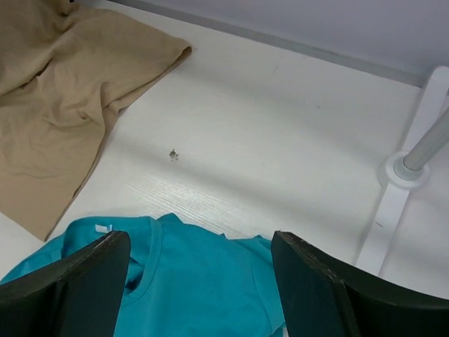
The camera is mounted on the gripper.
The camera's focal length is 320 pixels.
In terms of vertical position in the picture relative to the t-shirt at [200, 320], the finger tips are further up.
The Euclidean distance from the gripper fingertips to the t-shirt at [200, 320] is 10 in.
